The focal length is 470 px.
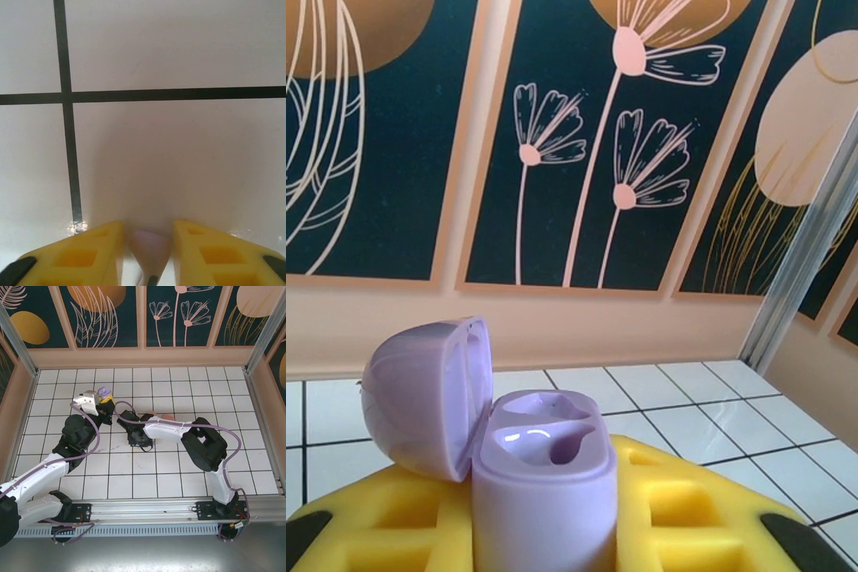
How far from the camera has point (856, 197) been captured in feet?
2.542

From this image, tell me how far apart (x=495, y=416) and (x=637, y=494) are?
25mm

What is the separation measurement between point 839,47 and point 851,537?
2.040 ft

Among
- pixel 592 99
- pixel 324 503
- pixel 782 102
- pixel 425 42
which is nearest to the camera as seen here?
pixel 324 503

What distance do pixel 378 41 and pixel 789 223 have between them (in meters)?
0.669

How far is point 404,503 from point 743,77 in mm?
679

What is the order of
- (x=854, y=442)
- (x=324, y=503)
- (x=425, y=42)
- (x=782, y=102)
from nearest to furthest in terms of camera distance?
(x=324, y=503) → (x=425, y=42) → (x=782, y=102) → (x=854, y=442)

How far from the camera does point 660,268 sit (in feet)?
2.343

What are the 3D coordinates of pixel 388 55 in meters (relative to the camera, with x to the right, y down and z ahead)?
(-0.171, -0.215, 0.427)

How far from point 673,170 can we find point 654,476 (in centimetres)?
60.8

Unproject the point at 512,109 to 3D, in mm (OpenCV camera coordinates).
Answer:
(-64, -190, 504)

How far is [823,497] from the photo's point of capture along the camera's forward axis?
1.883 feet

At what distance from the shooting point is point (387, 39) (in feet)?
1.383

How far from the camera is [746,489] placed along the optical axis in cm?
7.1

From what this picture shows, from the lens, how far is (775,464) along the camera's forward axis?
0.606 meters

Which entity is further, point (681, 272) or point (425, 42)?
point (681, 272)

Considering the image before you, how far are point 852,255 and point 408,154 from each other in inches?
27.22

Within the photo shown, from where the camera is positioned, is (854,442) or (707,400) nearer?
(707,400)

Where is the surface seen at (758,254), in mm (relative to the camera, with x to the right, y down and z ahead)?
(308, -52, 802)

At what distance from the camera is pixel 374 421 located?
0.064m

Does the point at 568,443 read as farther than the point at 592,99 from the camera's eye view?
No

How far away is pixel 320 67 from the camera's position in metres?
0.407

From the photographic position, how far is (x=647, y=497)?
0.069 meters
